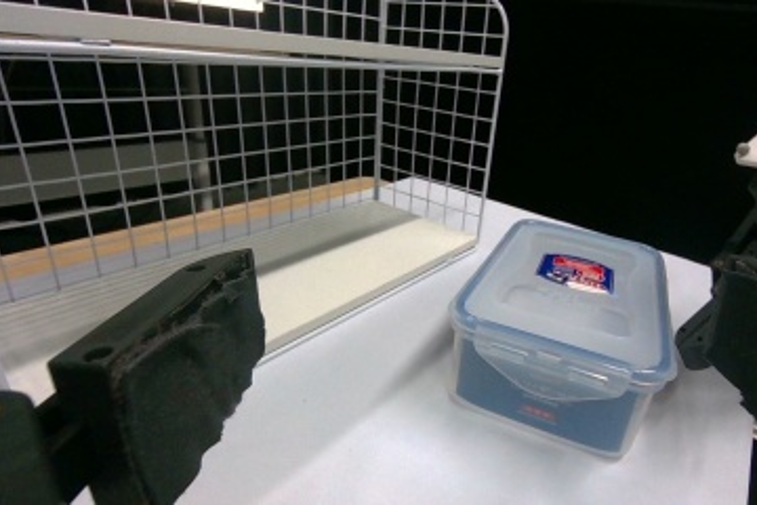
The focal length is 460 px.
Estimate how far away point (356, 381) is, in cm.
29.8
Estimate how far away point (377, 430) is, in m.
0.26
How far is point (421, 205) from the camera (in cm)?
63.1
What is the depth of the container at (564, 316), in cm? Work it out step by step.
Actual size ≈ 12.5 cm
Edges: (461, 291), (676, 370)
Apparent size = √((676 − 461)² + (370 − 291)²) = 229 px
Distance from the camera = focal length × actual size ÷ apparent size = 460 × 12.5 ÷ 229 = 25.1 cm
